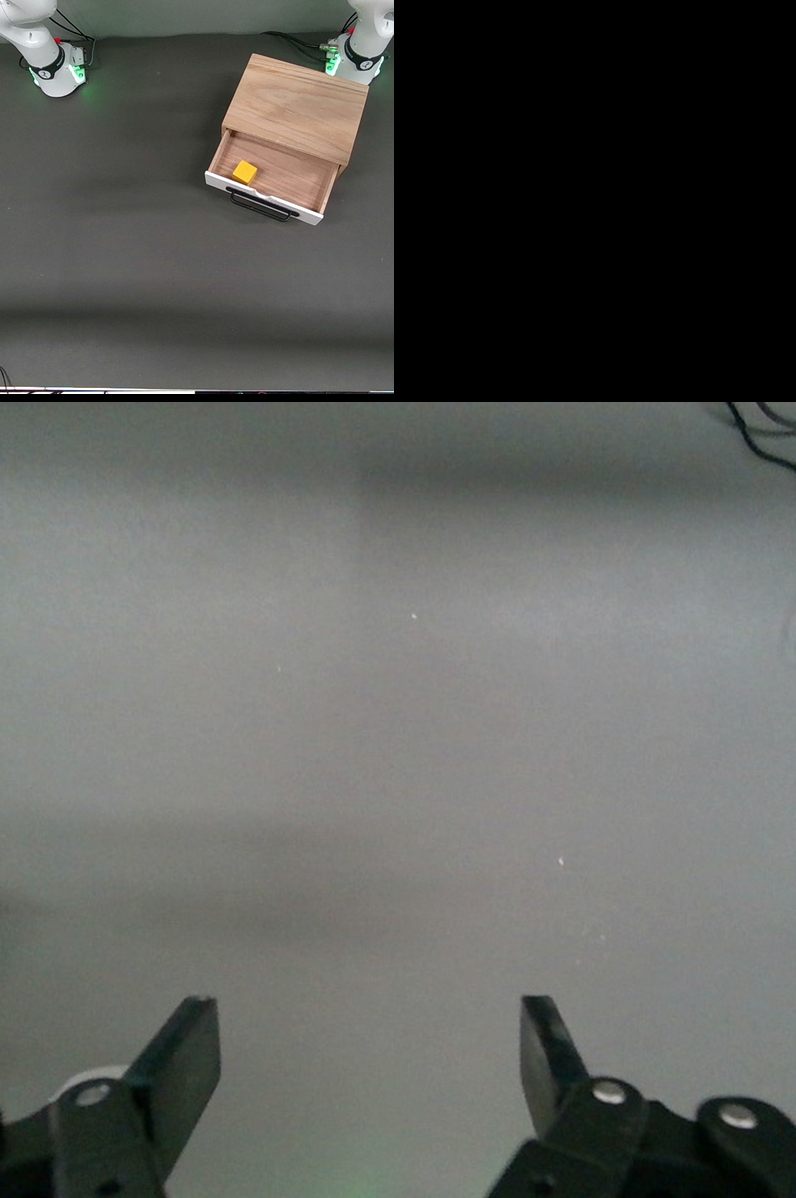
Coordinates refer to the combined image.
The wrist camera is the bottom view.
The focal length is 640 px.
(1) Tell me the distance from the camera to pixel <308, 1051>.
Options: 0.652 m | 1.011 m
Solution: 0.652 m
(2) Estimate the distance from the camera to pixel <740, 862>.
Options: 0.286 m | 1.190 m | 0.583 m
Solution: 0.583 m
(3) Of pixel <141, 1035> and pixel <448, 696>, which one is farther from the camera?
Options: pixel <141, 1035> | pixel <448, 696>
Solution: pixel <141, 1035>
(4) How far does the camera sit from pixel <766, 603>?
Options: 0.536 m | 0.930 m
Solution: 0.536 m
(5) Give me the depth of pixel <111, 769>.
Options: 0.286 m | 1.275 m | 0.135 m | 0.603 m
Solution: 0.603 m
(6) At what distance from the camera does pixel <499, 505> appear?
Options: 0.077 m | 0.534 m | 0.147 m | 0.280 m
Solution: 0.534 m
(7) Find the distance between pixel <141, 1035> and pixel <740, 862>.
Options: 0.947 m | 0.613 m | 0.256 m | 0.396 m
Solution: 0.613 m
